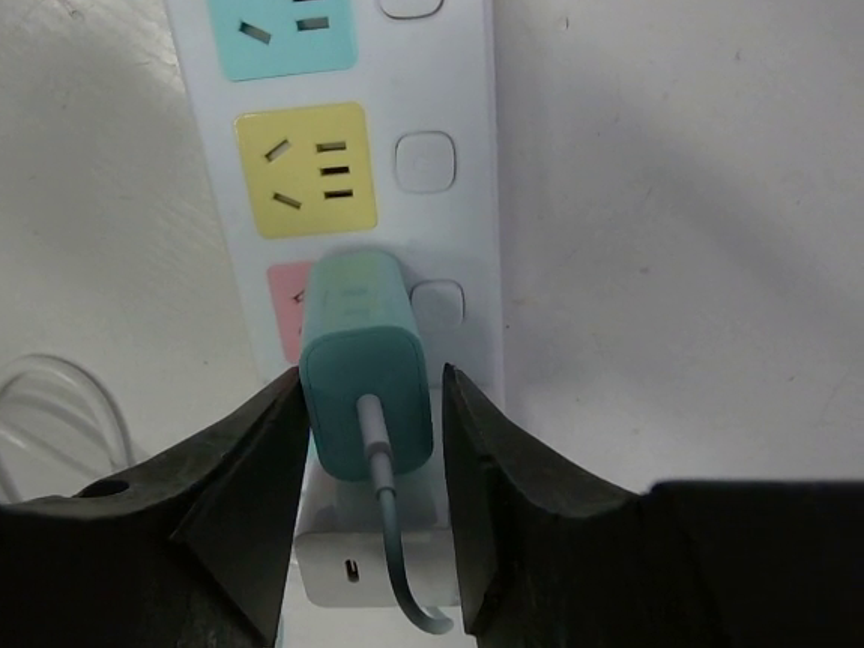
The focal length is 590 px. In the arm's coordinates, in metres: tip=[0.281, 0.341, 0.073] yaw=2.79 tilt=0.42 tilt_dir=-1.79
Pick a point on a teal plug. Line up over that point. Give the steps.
Teal plug: pixel (361, 337)
Spot straight below the gripper: (374, 381)
Error right in the image ≈ -0.001 m
Error up in the image ≈ 0.021 m
Image right, in the arm's axes = (cos(yaw), sin(yaw)) = (cos(2.79), sin(2.79)) = (-0.939, 0.344)
Image up, in the arm's axes = (-sin(yaw), cos(yaw)) = (-0.344, -0.939)
Move = error right * image right + error up * image up = -0.001 * (-0.939, 0.344) + 0.021 * (-0.344, -0.939) = (-0.006, -0.020) m
New position = tip + move = (0.281, 0.341) + (-0.006, -0.020) = (0.275, 0.321) m
Distance to move = sqrt((-0.006)^2 + (-0.020)^2) = 0.021 m
Already lined up (within 0.02 m)? 0.021 >= 0.02, so no
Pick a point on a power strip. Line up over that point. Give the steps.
Power strip: pixel (338, 66)
Spot straight below the gripper: (374, 381)
Error right in the image ≈ -0.009 m
Error up in the image ≈ 0.072 m
Image right, in the arm's axes = (cos(yaw), sin(yaw)) = (cos(2.79), sin(2.79)) = (-0.939, 0.344)
Image up, in the arm's axes = (-sin(yaw), cos(yaw)) = (-0.344, -0.939)
Move = error right * image right + error up * image up = -0.009 * (-0.939, 0.344) + 0.072 * (-0.344, -0.939) = (-0.016, -0.071) m
New position = tip + move = (0.281, 0.341) + (-0.016, -0.071) = (0.265, 0.270) m
Distance to move = sqrt((-0.016)^2 + (-0.071)^2) = 0.073 m
Already lined up (within 0.02 m)? 0.073 >= 0.02, so no
